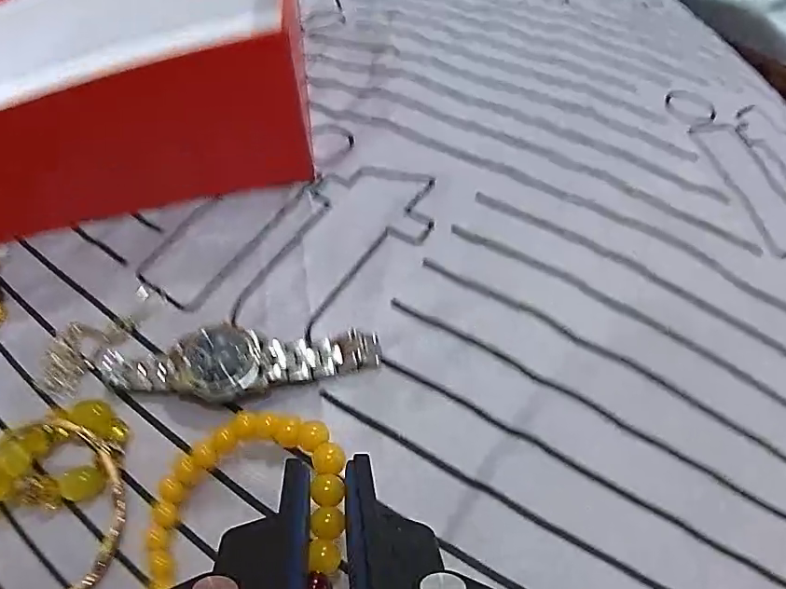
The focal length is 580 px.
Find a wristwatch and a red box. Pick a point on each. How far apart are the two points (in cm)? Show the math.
Wristwatch: at (219, 362), depth: about 16.9 cm
Red box: at (141, 76), depth: about 17.1 cm
Difference across the image: about 9.8 cm
Depth difference = 17.1 - 16.9 = 0.2 cm
Straight-line distance = sqrt(difference across the image^2 + depth difference^2) = sqrt(9.8^2 + 0.2^2) = 9.8 cm
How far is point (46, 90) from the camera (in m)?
0.169
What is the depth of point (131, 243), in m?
0.212
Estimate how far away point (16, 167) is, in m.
0.194
